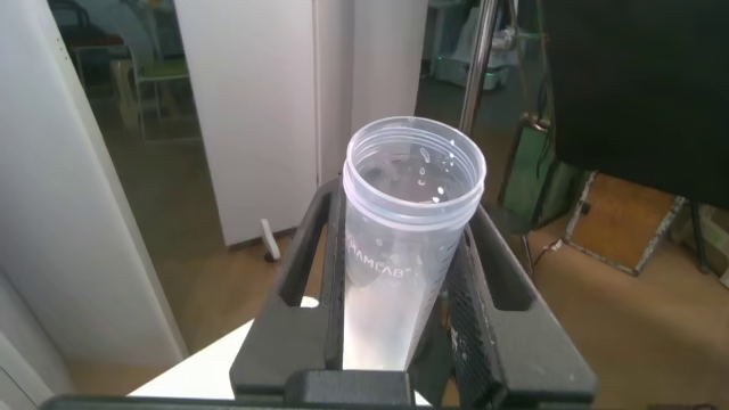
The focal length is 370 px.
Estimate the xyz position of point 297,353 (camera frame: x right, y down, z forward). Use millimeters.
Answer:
(-12, 28, 71)

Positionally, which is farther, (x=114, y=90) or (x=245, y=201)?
(x=114, y=90)

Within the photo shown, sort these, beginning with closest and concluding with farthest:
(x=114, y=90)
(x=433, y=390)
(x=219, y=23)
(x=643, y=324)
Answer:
1. (x=433, y=390)
2. (x=219, y=23)
3. (x=643, y=324)
4. (x=114, y=90)

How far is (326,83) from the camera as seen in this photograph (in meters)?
1.322

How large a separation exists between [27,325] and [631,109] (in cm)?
163.3

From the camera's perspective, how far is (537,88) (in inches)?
51.17

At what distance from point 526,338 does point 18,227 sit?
1024 millimetres

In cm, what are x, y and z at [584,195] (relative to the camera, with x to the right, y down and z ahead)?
(91.3, -5.6, 150.3)

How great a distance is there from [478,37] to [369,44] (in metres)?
0.955

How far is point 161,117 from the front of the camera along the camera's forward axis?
8.277ft

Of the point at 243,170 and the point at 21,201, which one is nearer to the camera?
the point at 21,201

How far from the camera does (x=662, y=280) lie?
146.7 cm

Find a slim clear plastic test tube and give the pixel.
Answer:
[406, 228]

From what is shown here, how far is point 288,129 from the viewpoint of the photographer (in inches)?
51.23

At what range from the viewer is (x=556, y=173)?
149.5 cm

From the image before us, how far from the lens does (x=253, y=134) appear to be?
125.2cm

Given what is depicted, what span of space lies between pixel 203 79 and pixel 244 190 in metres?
0.415

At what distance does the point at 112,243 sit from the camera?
0.809 m
